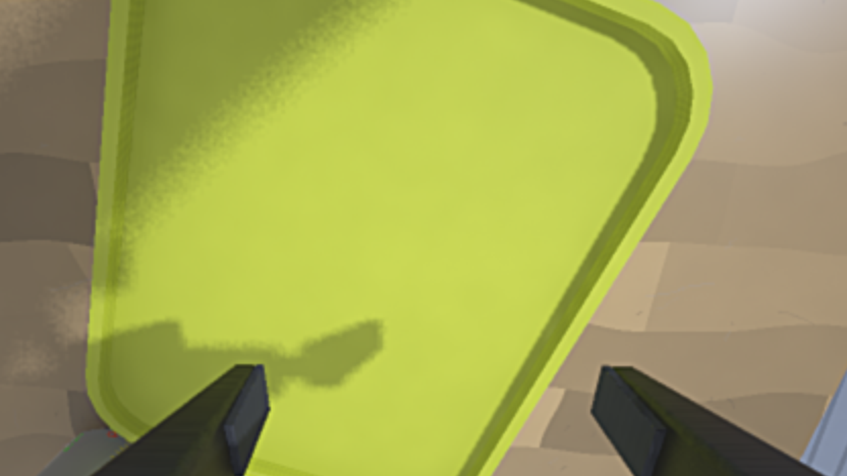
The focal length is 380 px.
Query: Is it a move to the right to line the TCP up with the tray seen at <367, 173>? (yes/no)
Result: No.
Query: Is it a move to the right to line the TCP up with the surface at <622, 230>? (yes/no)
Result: Yes.
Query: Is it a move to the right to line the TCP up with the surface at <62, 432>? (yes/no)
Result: No.
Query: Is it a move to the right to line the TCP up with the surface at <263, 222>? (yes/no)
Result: No.
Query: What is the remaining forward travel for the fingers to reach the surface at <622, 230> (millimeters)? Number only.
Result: 82
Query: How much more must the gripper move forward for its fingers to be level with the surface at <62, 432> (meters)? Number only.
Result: 0.095
